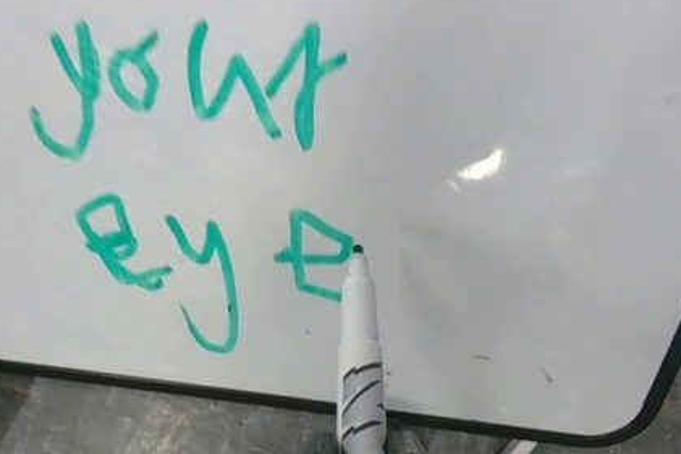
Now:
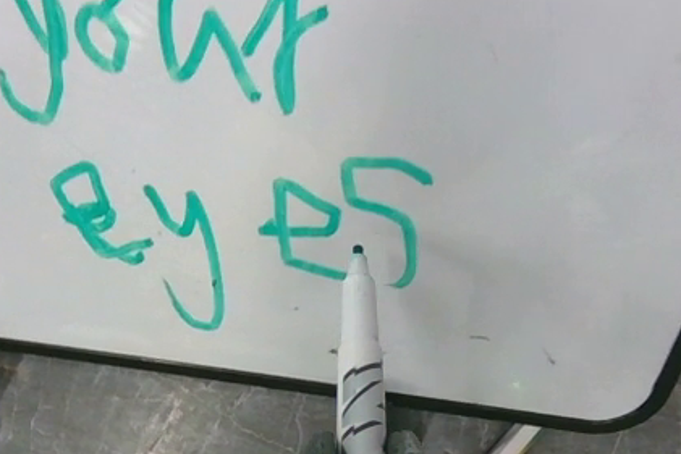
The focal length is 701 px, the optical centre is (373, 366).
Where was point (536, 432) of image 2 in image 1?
[533, 447]
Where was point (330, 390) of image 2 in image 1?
[334, 400]
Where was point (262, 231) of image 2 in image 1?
[278, 259]
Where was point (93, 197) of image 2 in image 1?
[116, 227]
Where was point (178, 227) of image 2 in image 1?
[197, 254]
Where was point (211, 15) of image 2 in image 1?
[237, 60]
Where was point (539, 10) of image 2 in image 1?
[539, 58]
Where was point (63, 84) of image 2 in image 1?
[94, 122]
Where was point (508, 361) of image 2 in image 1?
[508, 378]
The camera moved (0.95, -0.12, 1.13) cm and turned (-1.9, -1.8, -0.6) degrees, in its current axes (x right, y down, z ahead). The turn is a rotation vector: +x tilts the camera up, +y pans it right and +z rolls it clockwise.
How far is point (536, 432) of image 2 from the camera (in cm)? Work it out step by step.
In image 1: (533, 447)
Lens distortion: small
Without the rotation = (533, 447) rotated by (1.9, 1.8, 0.6) degrees = (555, 426)
Disparity in x = 555 - 536 = 19 px
Pixels from centre = 555 - 373 = 182 px
Depth = (focal length × move right - pixels from centre × move ahead) / disparity = (701 × 0.95 - 182 × 1.13) / 19 = (665.95 - 205.66) / 19 = 460.29 / 19 = 24.2 cm
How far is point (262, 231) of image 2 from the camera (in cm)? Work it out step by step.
In image 1: (278, 259)
Lens distortion: small
Without the rotation = (278, 259) rotated by (1.9, 1.8, 0.6) degrees = (301, 235)
Disparity in x = 301 - 262 = 39 px
Pixels from centre = 301 - 373 = -72 px
Depth = (focal length × move right - pixels from centre × move ahead) / disparity = (701 × 0.95 - (-72) × 1.13) / 39 = (665.95 - (-81.36)) / 39 = 747.31 / 39 = 19.2 cm
